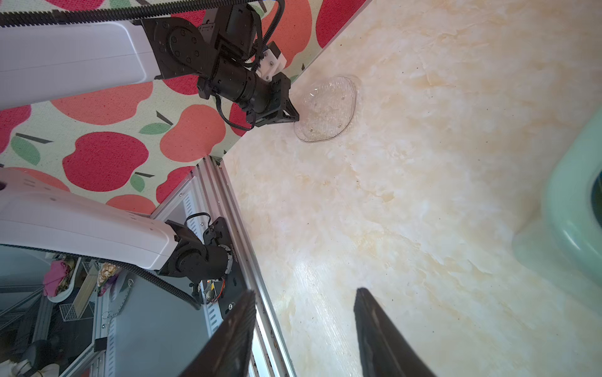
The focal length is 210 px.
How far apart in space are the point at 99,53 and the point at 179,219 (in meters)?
0.481

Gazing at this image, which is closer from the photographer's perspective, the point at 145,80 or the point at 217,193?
the point at 145,80

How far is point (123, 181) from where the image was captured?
569mm

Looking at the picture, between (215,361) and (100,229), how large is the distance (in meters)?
0.299

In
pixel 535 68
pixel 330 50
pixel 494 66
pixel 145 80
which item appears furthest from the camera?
pixel 330 50

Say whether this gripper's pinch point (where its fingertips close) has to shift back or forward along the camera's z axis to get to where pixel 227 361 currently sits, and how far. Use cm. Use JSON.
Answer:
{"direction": "back", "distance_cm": 3.1}

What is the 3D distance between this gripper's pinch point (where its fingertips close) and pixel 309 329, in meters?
0.298

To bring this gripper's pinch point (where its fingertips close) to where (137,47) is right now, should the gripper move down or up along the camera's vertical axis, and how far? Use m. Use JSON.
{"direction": "up", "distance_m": 0.182}

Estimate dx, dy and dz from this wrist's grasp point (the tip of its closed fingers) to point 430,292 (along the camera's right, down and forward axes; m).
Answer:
(0.166, 0.088, 0.183)

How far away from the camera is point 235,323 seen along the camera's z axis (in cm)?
7.1

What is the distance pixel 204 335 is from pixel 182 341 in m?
0.070

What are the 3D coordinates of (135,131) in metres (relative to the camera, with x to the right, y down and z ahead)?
(-0.405, -0.109, 0.505)

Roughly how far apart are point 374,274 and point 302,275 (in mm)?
124

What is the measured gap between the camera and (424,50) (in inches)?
15.41

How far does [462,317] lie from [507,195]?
0.154 metres

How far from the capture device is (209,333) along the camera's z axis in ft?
1.401

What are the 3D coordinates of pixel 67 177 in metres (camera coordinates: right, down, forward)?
(-0.561, -0.004, 0.499)

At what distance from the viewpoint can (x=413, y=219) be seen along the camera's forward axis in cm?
31.3

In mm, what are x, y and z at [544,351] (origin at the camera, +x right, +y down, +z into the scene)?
(247, 165, 217)

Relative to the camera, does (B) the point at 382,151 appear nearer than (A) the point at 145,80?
No

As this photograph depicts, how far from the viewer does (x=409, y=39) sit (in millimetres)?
415

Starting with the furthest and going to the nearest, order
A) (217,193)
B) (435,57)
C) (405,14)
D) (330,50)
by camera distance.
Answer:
(217,193) → (330,50) → (405,14) → (435,57)

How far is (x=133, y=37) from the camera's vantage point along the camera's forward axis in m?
0.218

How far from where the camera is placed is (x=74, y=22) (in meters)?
0.191

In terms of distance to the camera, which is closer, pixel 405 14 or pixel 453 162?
pixel 453 162

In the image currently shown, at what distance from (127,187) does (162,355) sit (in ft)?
1.332

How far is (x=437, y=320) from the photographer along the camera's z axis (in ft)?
0.871
